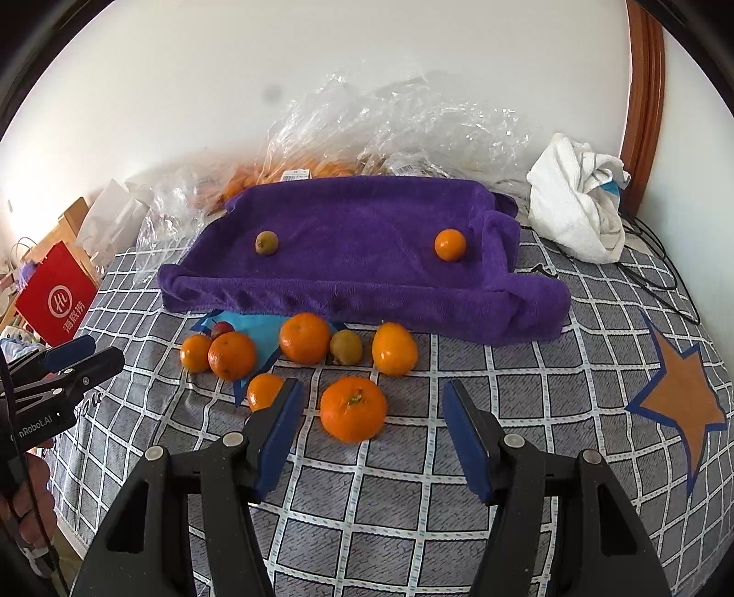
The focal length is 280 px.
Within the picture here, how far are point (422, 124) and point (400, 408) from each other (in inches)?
15.37

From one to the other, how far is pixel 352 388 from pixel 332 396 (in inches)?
0.50

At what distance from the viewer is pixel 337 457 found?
164mm

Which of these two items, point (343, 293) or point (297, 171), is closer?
point (343, 293)

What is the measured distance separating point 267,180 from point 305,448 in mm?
409

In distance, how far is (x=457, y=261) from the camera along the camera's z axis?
0.859ft

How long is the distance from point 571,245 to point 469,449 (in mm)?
273

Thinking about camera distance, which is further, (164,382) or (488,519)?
(164,382)

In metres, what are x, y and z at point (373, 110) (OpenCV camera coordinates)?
(0.001, -0.316, 0.359)

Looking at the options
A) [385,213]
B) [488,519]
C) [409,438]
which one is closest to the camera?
[488,519]

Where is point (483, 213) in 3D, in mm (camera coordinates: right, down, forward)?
(114, -102, 263)

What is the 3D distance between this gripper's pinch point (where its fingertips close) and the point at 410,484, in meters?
0.072

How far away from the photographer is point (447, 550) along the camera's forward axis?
114mm

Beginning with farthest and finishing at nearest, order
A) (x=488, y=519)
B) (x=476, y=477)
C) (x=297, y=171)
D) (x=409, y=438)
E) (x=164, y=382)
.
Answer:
(x=297, y=171), (x=164, y=382), (x=409, y=438), (x=488, y=519), (x=476, y=477)

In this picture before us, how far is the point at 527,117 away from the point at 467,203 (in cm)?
25.5

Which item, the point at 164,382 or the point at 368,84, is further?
the point at 368,84

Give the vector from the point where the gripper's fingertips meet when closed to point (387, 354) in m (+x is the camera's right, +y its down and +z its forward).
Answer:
(0.009, -0.009, 0.058)

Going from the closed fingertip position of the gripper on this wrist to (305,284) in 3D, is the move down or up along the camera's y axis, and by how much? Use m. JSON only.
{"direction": "up", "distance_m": 0.058}

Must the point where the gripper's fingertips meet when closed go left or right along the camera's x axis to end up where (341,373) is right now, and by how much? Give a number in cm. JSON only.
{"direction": "left", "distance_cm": 2.3}

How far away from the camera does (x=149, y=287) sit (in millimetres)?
304

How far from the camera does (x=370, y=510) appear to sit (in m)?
0.136

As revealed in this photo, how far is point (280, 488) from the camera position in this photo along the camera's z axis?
0.149 metres

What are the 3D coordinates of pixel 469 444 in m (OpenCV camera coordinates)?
(0.030, 0.041, 0.078)

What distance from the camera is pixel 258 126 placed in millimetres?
409

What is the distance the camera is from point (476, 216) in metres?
0.277

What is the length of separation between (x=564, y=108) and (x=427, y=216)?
37.1 centimetres

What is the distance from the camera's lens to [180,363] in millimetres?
219
